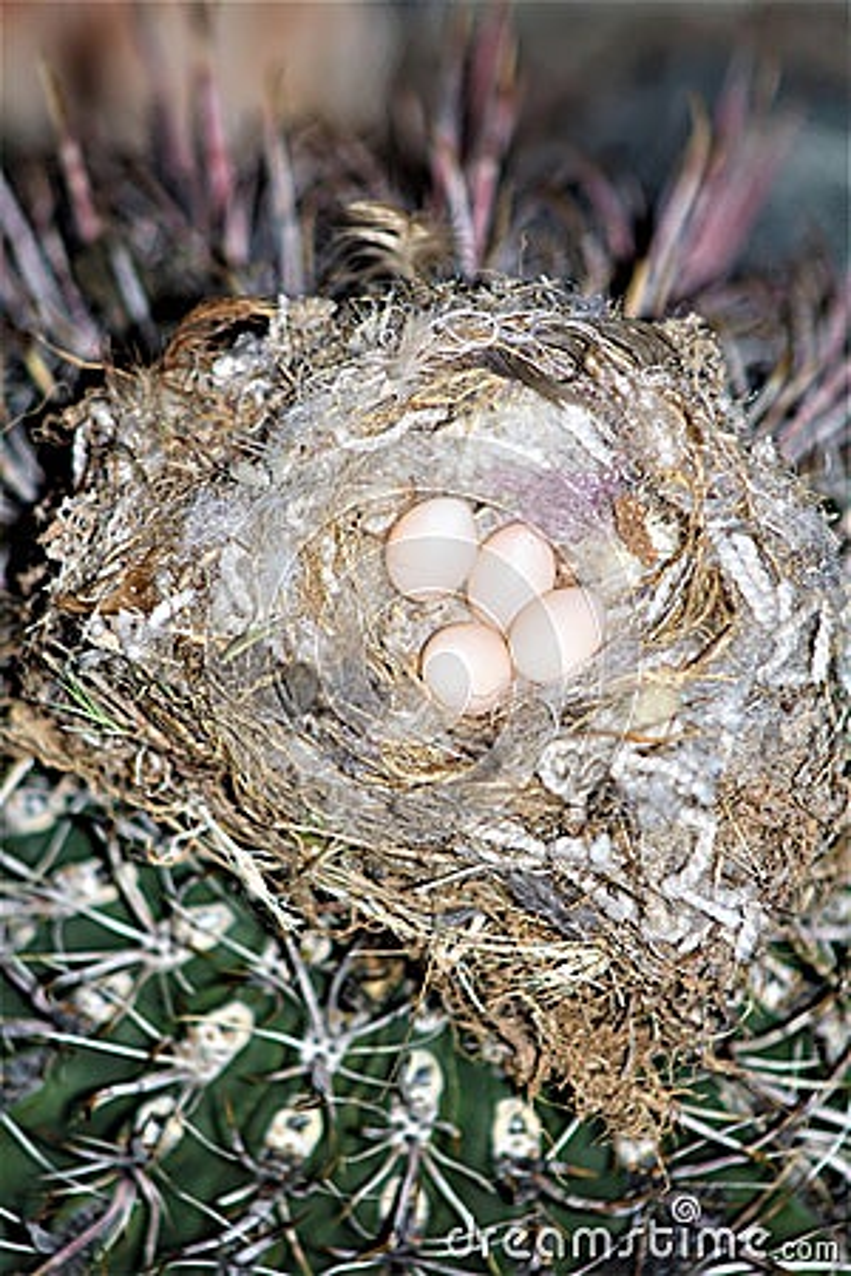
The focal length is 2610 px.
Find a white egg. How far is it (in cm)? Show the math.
Position in the image: (512, 574)
Edges: (486, 619), (534, 531)
Apparent span = sqrt((534 - 486)**2 + (619 - 531)**2) = 100 px
Real span ~ 1.5 cm
Depth = focal length * real span / apparent span = 2610 * 1.5 / 100 = 39.1 cm
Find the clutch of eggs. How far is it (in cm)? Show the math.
Position in the image: (494, 602)
Edges: (407, 511), (557, 681)
Apparent span = sqrt((557 - 407)**2 + (681 - 511)**2) = 227 px
Real span ~ 3.4 cm
Depth = focal length * real span / apparent span = 2610 * 3.4 / 227 = 39.1 cm
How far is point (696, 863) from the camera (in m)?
0.37
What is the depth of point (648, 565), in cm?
38.8
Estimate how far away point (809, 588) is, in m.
0.38
